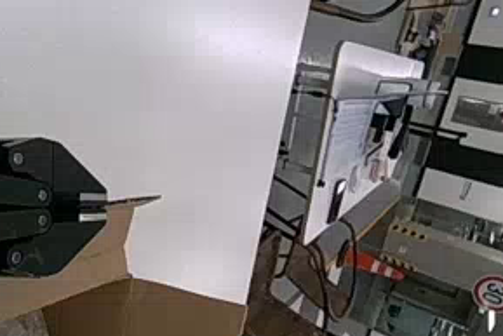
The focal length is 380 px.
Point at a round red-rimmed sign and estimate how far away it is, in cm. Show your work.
Position in the image: (495, 289)
Edge pixels: (496, 275), (496, 312)
Apparent size = 312 - 275 = 37 px
Actual size ≈ 43.8 cm
Depth = focal length × actual size / apparent size = 380 × 43.8 / 37 = 449.8 cm
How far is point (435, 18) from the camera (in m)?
4.456
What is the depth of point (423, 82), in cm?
130.4
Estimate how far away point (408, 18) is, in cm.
417.4
